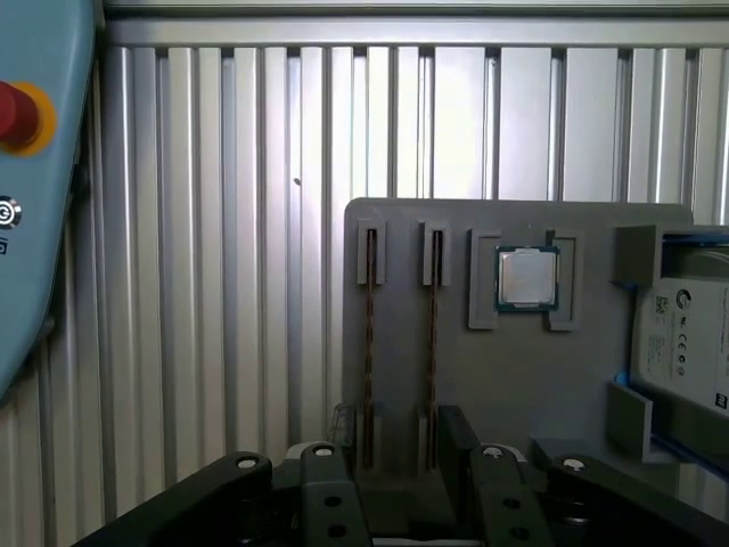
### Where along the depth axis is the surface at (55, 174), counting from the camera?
about 9.2 inches

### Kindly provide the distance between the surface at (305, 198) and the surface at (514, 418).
about 7.2 inches

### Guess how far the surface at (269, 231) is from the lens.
about 10.8 inches

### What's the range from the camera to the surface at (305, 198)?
about 10.7 inches

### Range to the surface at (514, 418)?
about 10.7 inches

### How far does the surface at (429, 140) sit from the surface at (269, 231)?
about 4.4 inches

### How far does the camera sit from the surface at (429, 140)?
about 10.6 inches

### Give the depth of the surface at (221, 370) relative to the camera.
about 11.0 inches

